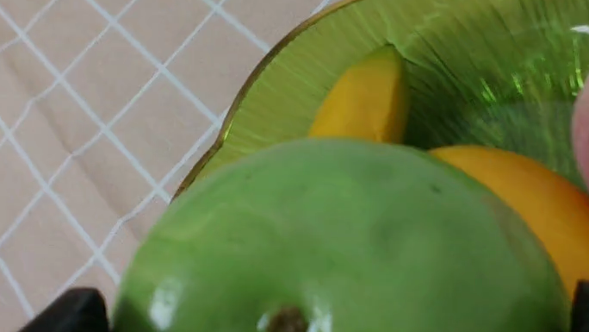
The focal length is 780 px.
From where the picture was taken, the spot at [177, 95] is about 36.0 cm away.
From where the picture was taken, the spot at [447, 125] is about 28.8 cm away.
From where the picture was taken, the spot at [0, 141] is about 40.2 cm away.
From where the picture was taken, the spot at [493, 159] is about 22.5 cm away.
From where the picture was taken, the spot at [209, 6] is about 37.2 cm away.
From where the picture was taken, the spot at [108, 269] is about 34.1 cm away.
